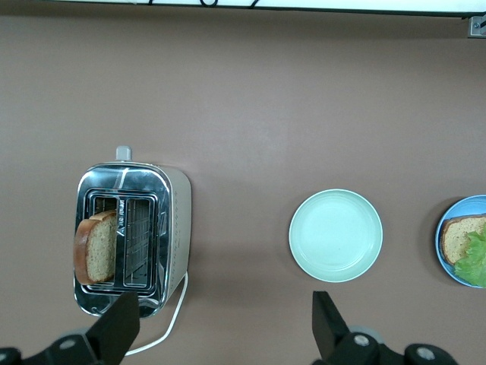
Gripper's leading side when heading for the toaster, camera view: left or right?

left

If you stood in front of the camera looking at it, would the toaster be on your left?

no

